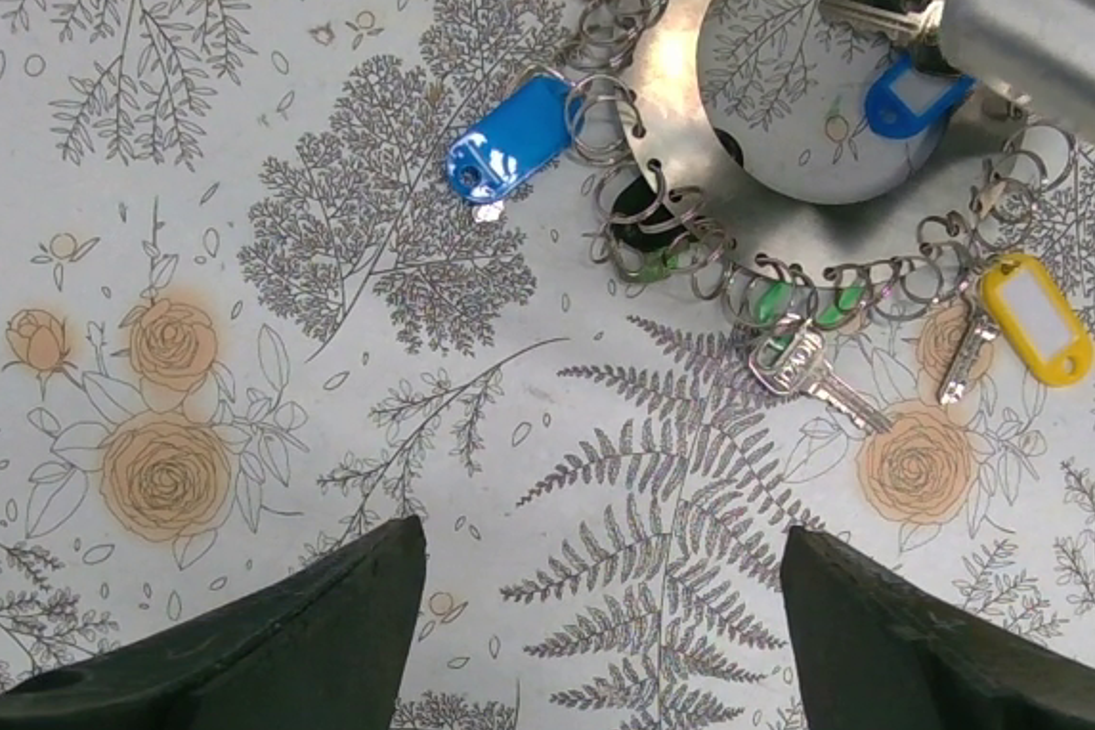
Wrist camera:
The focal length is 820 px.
Q: Along whichever side is longest, how long is the blue tag located at [518, 140]? Answer in a sentence.
A: At its longest, the blue tag located at [518, 140] measures roughly 4.6 centimetres.
Q: Looking at the blue tag located at [518, 140], how wide is it? Answer in a sentence.
A: A gripper closing on the blue tag located at [518, 140] needs an opening of about 2.2 centimetres.
Q: The yellow tag located at [1025, 302] from the blue tag located at [518, 140], distance? Answer in a sentence.
A: A string stretched from the yellow tag located at [1025, 302] to the blue tag located at [518, 140] would measure 17.2 centimetres.
